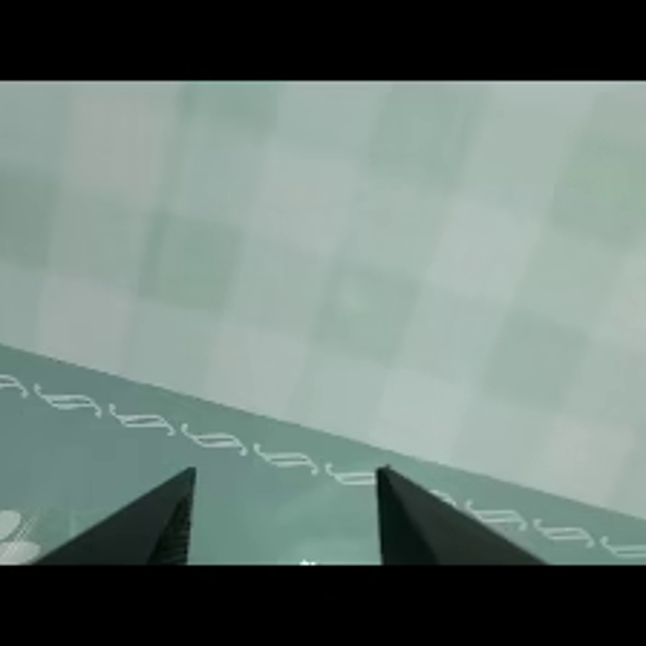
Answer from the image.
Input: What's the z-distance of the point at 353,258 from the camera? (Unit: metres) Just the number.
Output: 0.293
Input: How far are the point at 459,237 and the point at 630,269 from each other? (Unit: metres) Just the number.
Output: 0.077
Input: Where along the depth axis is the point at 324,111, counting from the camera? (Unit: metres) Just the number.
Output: 0.272
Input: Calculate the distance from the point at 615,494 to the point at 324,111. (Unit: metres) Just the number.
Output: 0.234
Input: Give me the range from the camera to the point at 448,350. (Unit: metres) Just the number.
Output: 0.307
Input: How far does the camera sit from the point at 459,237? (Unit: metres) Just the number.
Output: 0.288
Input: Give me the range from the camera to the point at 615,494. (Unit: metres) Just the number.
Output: 0.332
